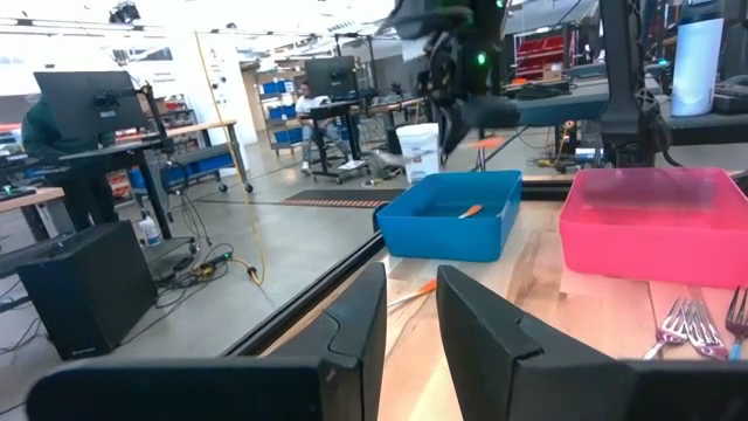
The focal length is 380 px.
Work out how much the end effector should move sideways and vertically to point at the silver fork at (671, 333). Measure in cm. Reply in plain English.
The sideways and vertical offset from the gripper's axis to the silver fork at (671, 333) is 25.3 centimeters right and 16.0 centimeters down.
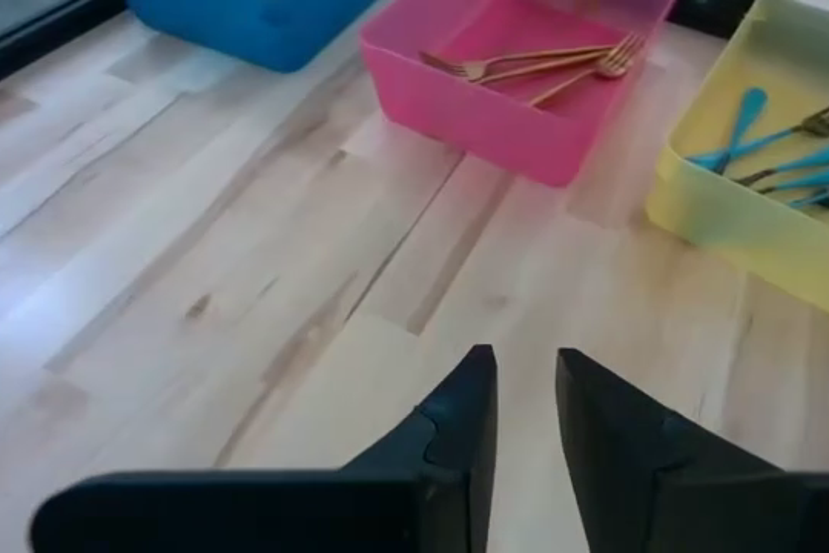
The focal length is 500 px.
Work out how much the end effector should move sideways and vertically to point at the gold fork at (611, 66). Measure in cm. Reply in plain English.
The sideways and vertical offset from the gripper's axis to the gold fork at (611, 66) is 10.6 centimeters right and 8.5 centimeters up.
